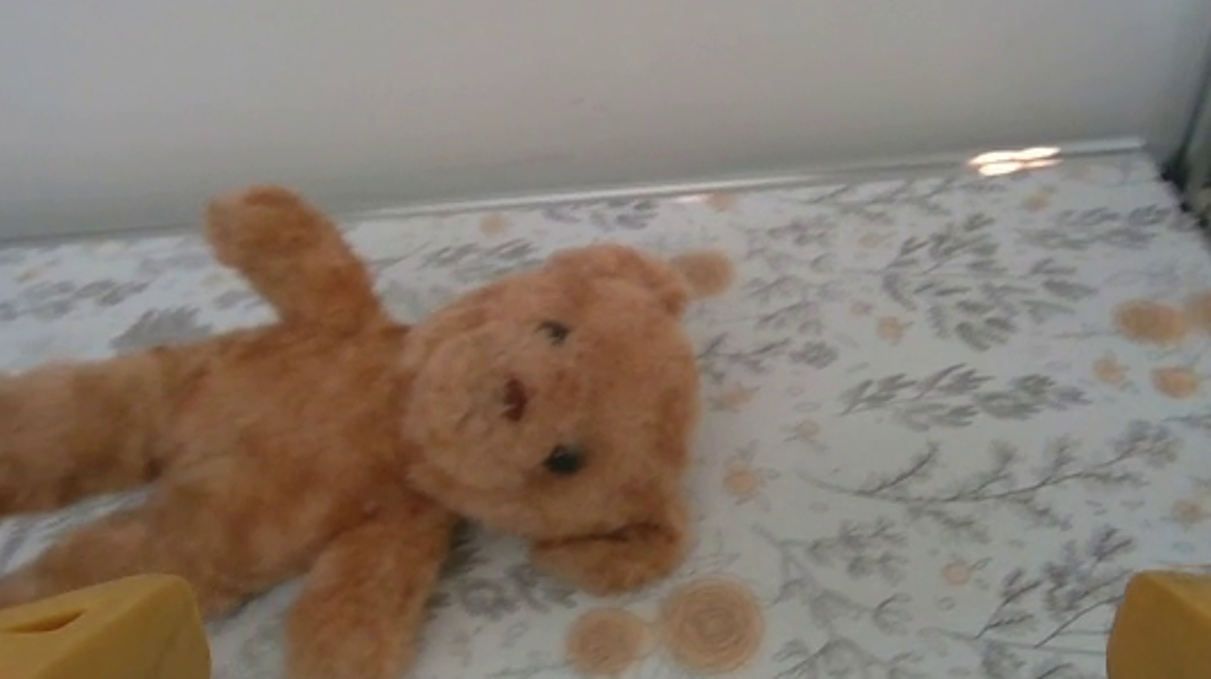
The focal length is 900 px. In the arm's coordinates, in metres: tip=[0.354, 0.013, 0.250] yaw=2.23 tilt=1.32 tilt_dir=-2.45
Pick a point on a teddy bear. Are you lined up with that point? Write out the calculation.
Teddy bear: at (322, 443)
Going straight down, the gripper lands: below the picture
Offset right in the picture: about -0.146 m
Offset up in the picture: about 0.170 m
Picture right, in the arm's axes = (cos(yaw), sin(yaw)) = (cos(2.23), sin(2.23)) = (-0.612, 0.790)
Picture up, in the arm's axes = (-sin(yaw), cos(yaw)) = (-0.790, -0.612)
Move = offset right * picture right + offset up * picture up = -0.146 * (-0.612, 0.790) + 0.170 * (-0.790, -0.612) = (-0.045, -0.219) m
Target = tip + move = (0.354, 0.013) + (-0.045, -0.219) = (0.309, -0.206) m
Length of the move = sqrt((-0.045)^2 + (-0.219)^2) = 0.224 m
Lined up (within 0.02 m)? 0.224 >= 0.02, so no
